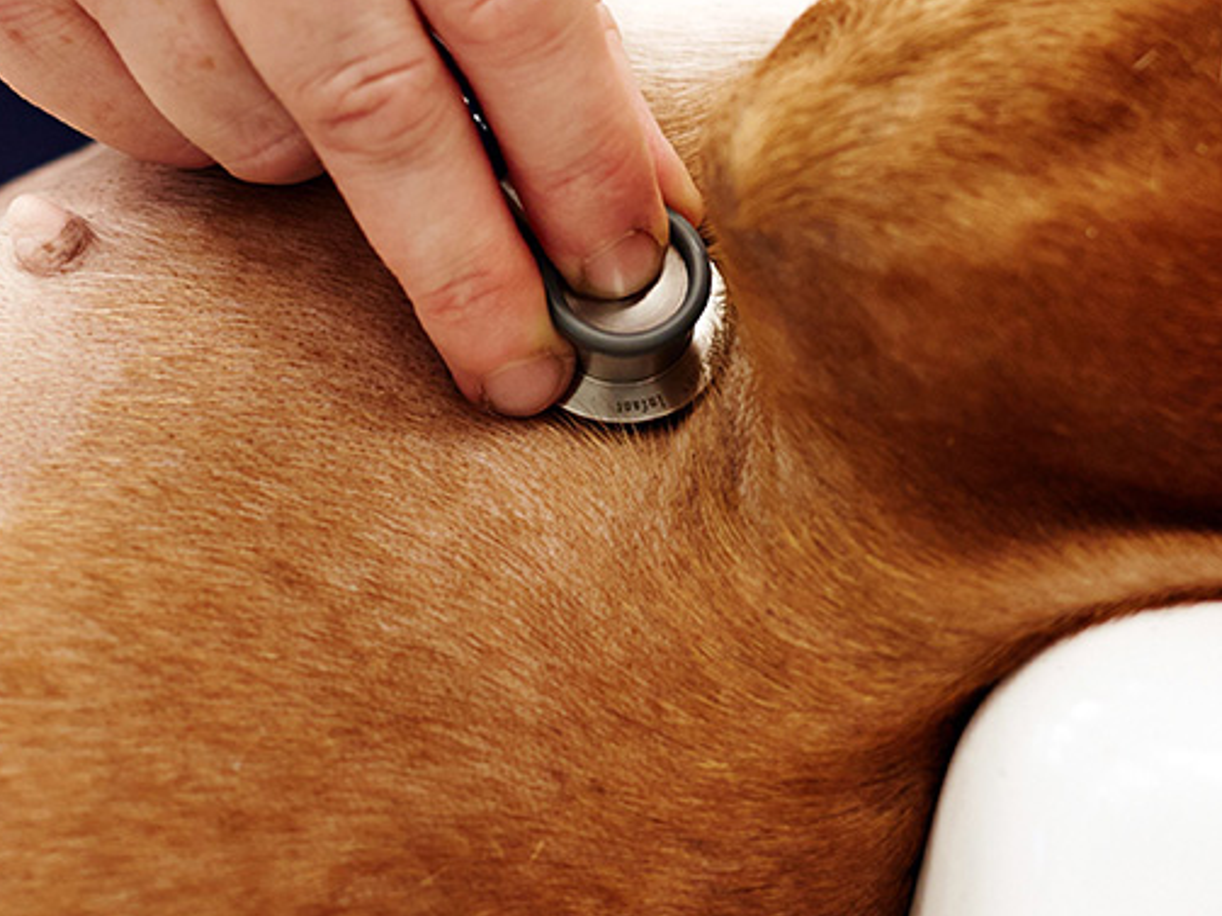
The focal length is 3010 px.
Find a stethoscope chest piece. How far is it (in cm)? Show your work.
Position in the image: (645, 338)
Opposite edges: (581, 414), (710, 258)
Apparent size = sqrt((710 - 581)^2 + (414 - 258)^2) = 202 px
Real size: about 3.3 cm
Depth = focal length * real size / apparent size = 3010 * 3.3 / 202 = 49.2 cm
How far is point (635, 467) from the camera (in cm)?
48.8
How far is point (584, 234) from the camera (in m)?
0.485
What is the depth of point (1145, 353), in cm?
46.0
